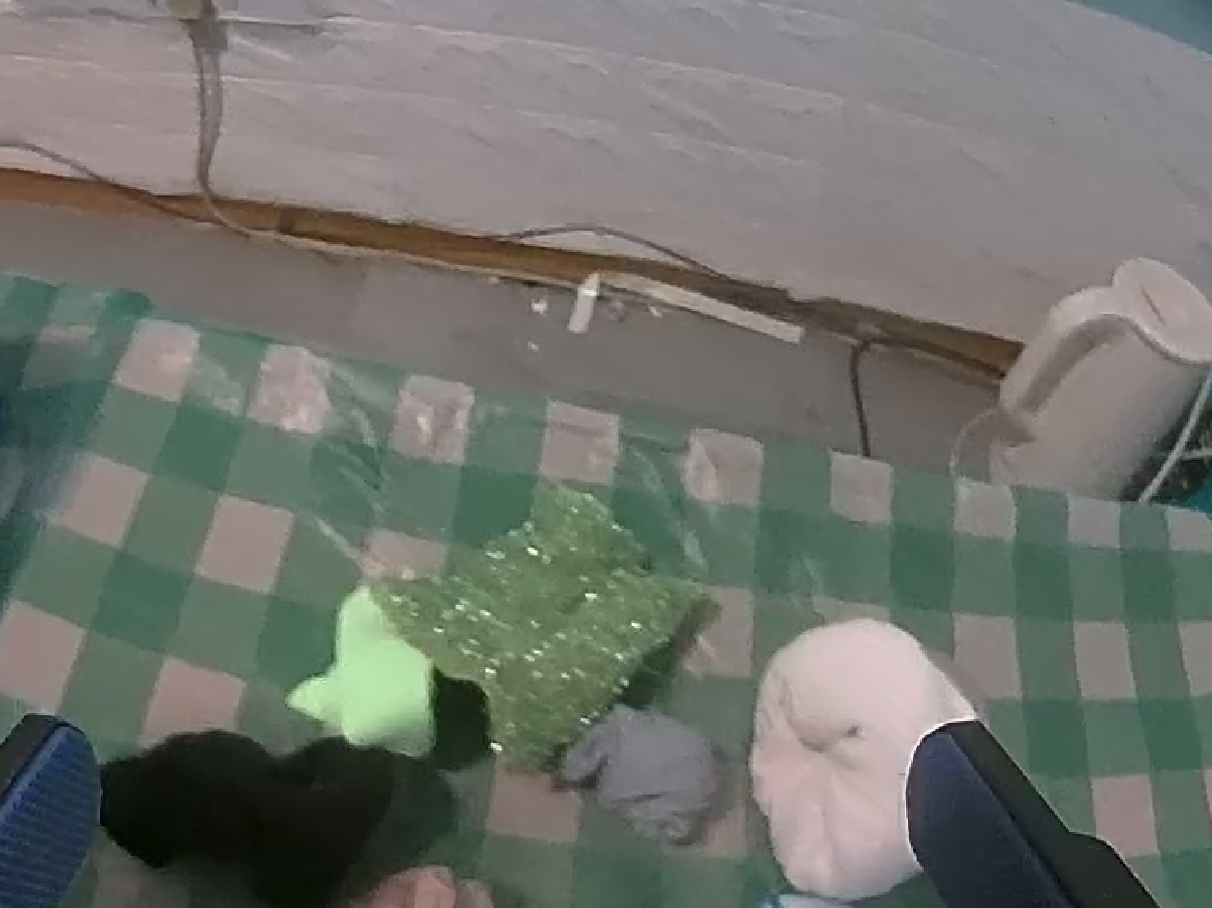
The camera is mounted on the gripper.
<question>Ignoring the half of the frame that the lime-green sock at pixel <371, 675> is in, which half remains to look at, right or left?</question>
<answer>right</answer>
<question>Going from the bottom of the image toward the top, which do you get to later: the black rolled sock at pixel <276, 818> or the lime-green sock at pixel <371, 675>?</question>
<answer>the lime-green sock</answer>
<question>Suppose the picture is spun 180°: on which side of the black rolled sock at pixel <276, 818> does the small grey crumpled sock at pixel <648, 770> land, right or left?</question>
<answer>left</answer>
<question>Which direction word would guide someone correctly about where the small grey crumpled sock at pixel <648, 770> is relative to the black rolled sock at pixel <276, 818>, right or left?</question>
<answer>right</answer>
